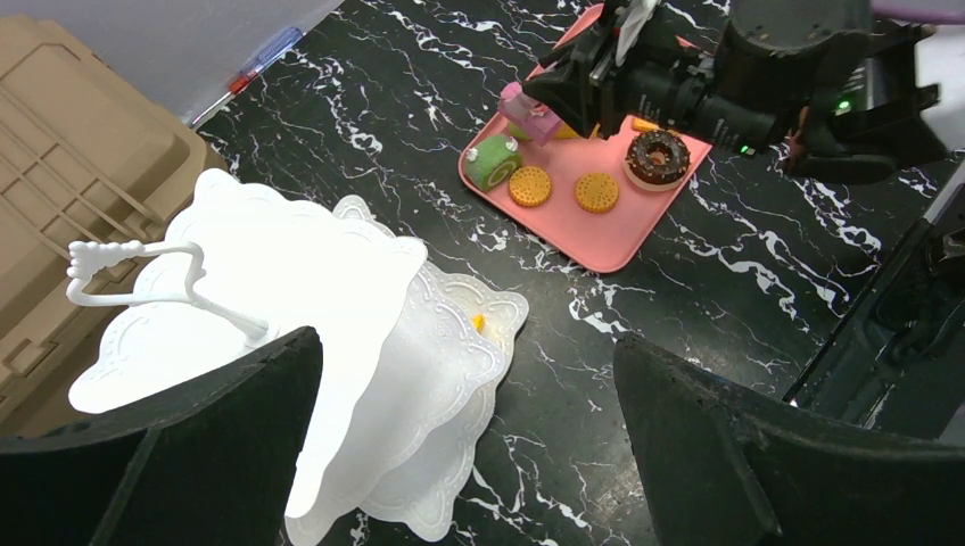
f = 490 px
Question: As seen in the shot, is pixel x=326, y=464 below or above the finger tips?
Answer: below

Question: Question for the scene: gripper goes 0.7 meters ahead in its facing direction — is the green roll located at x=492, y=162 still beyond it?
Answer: no

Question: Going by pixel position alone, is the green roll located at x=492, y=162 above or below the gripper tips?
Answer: above

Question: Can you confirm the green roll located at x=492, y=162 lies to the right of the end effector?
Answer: yes

